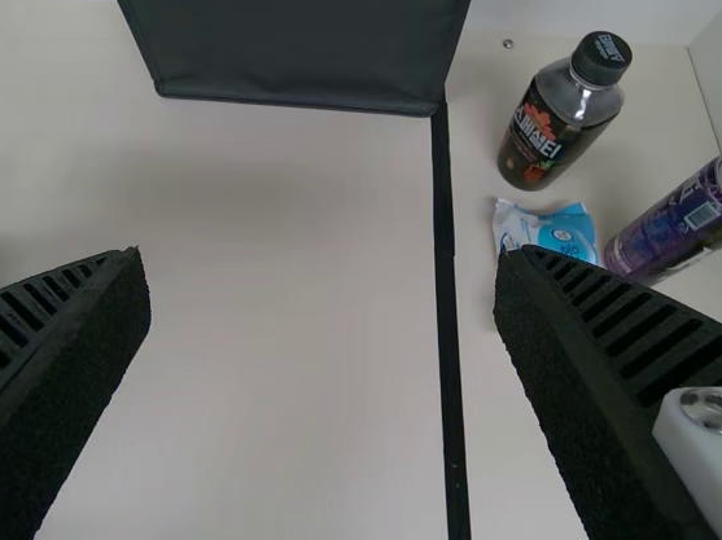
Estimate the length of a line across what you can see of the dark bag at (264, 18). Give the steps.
Actual span ≈ 28.7 cm
Edge pixels: (125, 18), (464, 18)
Apparent span = 464 − 125 = 339 px
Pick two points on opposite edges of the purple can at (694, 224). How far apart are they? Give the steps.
Actual span ≈ 5.6 cm
Edge pixels: (676, 188), (709, 252)
Apparent span = √((709 − 676)² + (252 − 188)²) = 72 px
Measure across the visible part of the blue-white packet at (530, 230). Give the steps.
Actual span ≈ 8.7 cm
Edge pixels: (493, 229), (595, 234)
Apparent span = √((595 − 493)² + (234 − 229)²) = 102 px
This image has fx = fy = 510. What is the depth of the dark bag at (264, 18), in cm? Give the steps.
Depth = focal length × actual span ÷ apparent span = 510 × 28.7 ÷ 339 = 43.2 cm
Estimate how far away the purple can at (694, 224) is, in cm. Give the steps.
Depth = focal length × actual span ÷ apparent span = 510 × 5.6 ÷ 72 = 39.7 cm
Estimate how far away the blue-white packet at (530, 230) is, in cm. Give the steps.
Depth = focal length × actual span ÷ apparent span = 510 × 8.7 ÷ 102 = 43.5 cm
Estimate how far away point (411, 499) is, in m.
0.38
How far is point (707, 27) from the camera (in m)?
0.58
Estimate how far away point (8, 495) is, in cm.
6.6
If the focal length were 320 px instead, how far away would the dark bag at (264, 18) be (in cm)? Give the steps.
Depth = focal length × actual span ÷ apparent span = 320 × 28.7 ÷ 339 = 27.1 cm
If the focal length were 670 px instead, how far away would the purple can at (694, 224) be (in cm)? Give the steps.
Depth = focal length × actual span ÷ apparent span = 670 × 5.6 ÷ 72 = 52.1 cm
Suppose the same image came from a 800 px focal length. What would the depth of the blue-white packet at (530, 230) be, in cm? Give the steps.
Depth = focal length × actual span ÷ apparent span = 800 × 8.7 ÷ 102 = 68.2 cm
